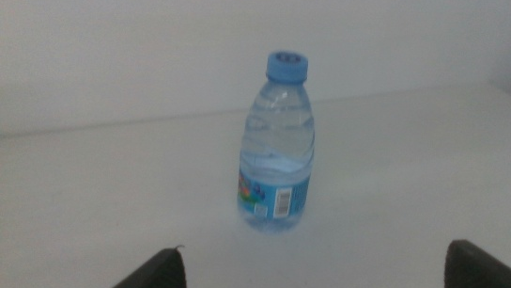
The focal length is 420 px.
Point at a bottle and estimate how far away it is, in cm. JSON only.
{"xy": [275, 143], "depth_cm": 33.3}
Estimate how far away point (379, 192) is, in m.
0.479
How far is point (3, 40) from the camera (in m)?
0.418
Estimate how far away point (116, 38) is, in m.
0.470
